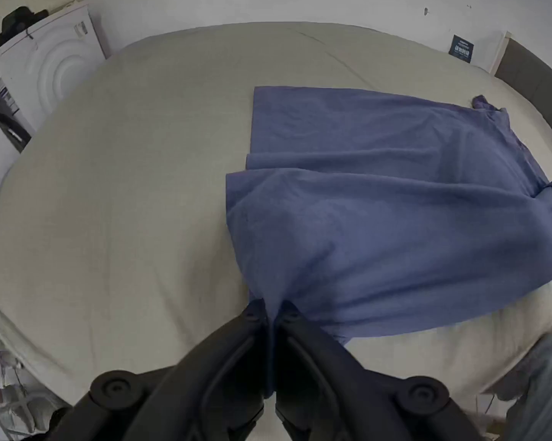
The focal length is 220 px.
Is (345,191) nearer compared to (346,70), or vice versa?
(345,191)

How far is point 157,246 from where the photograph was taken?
168mm

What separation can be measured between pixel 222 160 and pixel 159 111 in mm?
164

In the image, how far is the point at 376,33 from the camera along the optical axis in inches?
24.33

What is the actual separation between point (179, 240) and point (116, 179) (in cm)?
12.6

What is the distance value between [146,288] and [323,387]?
15.4 cm

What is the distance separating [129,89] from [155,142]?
0.246 meters

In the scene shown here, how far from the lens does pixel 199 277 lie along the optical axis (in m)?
0.157

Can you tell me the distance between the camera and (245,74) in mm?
318

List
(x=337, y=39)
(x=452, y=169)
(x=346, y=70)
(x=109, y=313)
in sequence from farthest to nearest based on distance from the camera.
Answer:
(x=337, y=39) > (x=346, y=70) > (x=452, y=169) > (x=109, y=313)

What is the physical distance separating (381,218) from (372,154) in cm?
7.5

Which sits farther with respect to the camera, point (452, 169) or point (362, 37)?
point (362, 37)

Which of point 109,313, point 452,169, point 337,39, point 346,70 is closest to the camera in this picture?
point 109,313

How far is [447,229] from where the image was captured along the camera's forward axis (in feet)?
0.598

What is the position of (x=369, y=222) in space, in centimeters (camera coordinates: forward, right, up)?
(18.1, 8.3, -0.2)

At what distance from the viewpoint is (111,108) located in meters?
0.291

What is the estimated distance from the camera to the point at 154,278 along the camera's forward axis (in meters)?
0.155

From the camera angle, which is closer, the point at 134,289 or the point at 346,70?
the point at 134,289

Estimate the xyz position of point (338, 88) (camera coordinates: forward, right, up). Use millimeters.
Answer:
(292, 99, 208)

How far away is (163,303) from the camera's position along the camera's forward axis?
0.146 m

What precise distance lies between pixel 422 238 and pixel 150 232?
0.254 m

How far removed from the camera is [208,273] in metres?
0.159

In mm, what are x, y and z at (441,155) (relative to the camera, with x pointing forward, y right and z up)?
(221, 216, 83)
